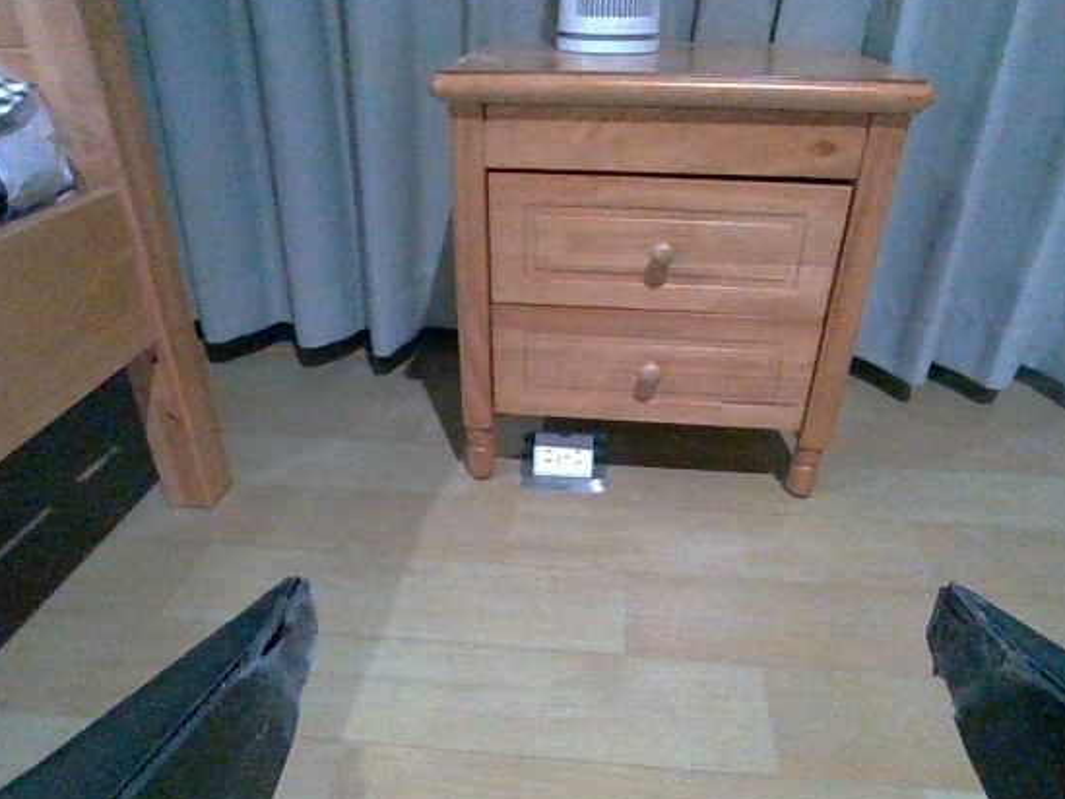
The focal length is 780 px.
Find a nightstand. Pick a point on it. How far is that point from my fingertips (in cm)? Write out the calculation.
Where the fingertips would meet: at (618, 612), depth ≈ 10.2 cm
Nightstand: at (674, 210), depth ≈ 80.5 cm
Ahead = object depth - fingertip depth = 80.5 - 10.2 = 70.3 cm
Right of the fingertips ≈ 12.0 cm
Down from the fingertips ≈ -27.0 cm
Distance = √(ahead² + right² + down²) = √(70.3² + 12.0² + (-27.0)²) = 76.3 cm
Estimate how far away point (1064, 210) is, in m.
1.053
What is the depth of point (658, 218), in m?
0.809
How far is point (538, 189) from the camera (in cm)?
79.9
